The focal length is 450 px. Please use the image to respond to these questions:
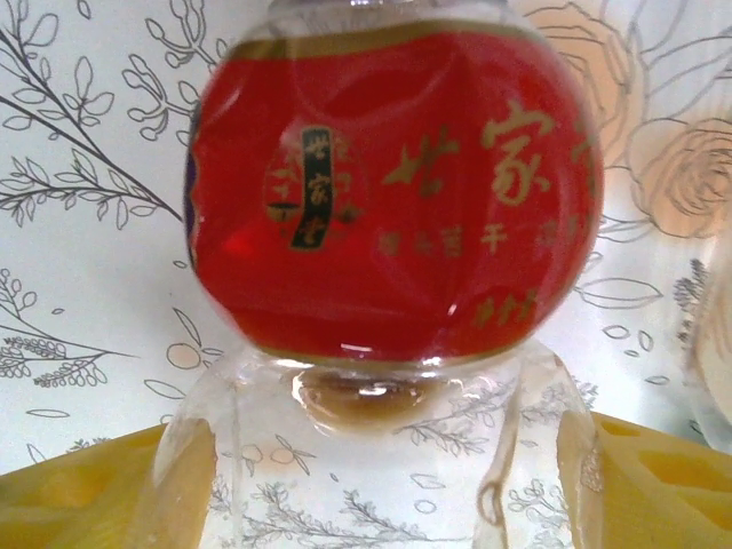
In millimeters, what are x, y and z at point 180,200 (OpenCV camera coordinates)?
(-42, -17, 98)

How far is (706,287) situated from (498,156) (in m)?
0.081

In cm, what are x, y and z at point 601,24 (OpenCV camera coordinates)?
(4.5, -4.9, 8.7)

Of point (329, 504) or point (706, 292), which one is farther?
point (329, 504)

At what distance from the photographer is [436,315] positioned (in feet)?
0.229

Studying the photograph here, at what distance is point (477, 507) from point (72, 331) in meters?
0.126

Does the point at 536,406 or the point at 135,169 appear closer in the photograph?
the point at 135,169

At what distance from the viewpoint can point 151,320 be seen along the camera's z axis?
0.361 feet

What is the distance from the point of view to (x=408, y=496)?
13.6 cm

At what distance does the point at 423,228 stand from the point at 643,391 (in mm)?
96

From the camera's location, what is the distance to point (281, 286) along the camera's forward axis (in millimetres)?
70

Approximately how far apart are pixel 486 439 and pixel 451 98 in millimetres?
99

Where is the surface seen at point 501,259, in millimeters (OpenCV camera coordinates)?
(21, -3, 69)

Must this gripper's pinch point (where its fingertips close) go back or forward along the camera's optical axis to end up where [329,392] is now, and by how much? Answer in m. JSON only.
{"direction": "forward", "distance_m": 0.020}

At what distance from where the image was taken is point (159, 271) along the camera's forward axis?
105 mm

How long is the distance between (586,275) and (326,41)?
80 mm

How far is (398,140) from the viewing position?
0.212 feet

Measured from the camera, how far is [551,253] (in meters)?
0.073

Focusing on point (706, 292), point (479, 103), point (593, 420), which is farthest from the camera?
point (706, 292)

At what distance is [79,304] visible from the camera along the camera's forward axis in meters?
0.108

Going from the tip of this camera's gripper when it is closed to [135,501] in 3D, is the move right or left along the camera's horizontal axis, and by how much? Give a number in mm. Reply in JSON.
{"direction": "left", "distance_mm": 38}

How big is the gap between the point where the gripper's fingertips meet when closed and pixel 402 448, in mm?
38

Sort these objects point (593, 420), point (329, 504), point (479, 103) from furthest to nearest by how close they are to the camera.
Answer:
point (329, 504), point (593, 420), point (479, 103)

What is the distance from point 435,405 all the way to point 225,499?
71 mm

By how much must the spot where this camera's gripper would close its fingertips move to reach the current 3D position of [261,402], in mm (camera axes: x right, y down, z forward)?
(-31, 0, 26)

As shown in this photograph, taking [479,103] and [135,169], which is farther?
[135,169]

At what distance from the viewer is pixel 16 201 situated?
98 mm
